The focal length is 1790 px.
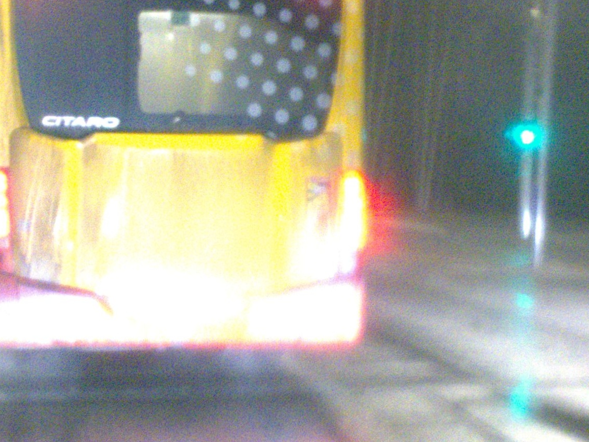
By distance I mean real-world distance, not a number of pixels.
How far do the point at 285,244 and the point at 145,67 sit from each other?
1.39m

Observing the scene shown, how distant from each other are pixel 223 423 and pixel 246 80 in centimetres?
211

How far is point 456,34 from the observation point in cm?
5755

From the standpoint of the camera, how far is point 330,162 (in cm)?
1121

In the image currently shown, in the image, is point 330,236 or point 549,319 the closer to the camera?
point 330,236

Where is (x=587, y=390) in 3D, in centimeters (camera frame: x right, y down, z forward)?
(209, 120, 1286)

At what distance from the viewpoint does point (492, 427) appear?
10872 millimetres

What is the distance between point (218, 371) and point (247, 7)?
2.26 metres

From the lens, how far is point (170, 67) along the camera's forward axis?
11.0 metres

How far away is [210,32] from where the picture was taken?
1105cm

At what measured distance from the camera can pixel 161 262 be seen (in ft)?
36.2

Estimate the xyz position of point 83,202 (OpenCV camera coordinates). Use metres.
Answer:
(-1.29, -0.11, 10.95)

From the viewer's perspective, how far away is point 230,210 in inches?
436

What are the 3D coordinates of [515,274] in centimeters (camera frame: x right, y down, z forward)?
(346, 83, 2816)

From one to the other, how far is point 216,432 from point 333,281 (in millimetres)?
1185

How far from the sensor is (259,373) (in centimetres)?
1114

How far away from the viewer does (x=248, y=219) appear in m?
11.1

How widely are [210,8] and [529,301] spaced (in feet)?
36.1

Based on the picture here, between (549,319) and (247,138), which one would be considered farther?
(549,319)

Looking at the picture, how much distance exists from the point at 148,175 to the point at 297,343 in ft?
4.59
